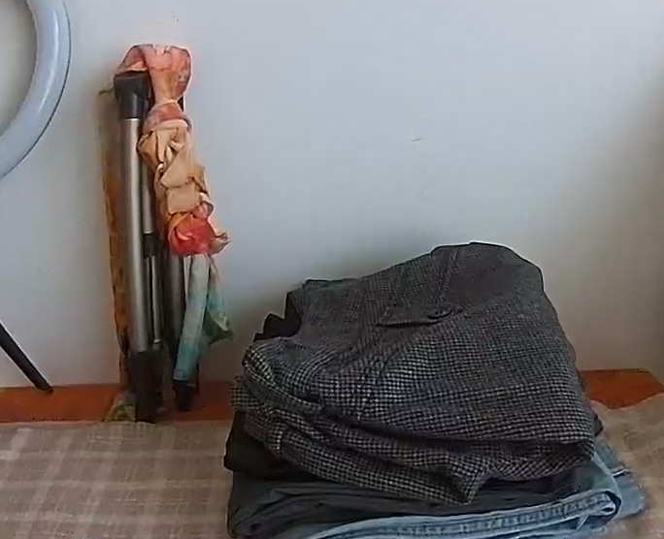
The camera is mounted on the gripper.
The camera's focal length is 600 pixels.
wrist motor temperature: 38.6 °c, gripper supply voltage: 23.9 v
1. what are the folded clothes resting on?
they're on a beige checked cloth in front of a plain pale wall.
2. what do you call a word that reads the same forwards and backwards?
it's called a palindrome, like the word level.
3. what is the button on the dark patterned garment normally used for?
it's normally used to fasten a piece of clothing closed.
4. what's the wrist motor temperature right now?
the wrist motor temperature is 38.6 °c.
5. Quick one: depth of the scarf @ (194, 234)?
464 millimetres
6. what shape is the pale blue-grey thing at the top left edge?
a curved ring, partly cut off
